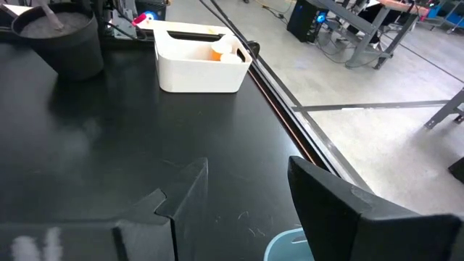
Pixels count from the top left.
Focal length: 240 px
1. left/right distance from the fingertips to the white bin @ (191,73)
In meters, please. A rough figure will do.
left 0.09 m
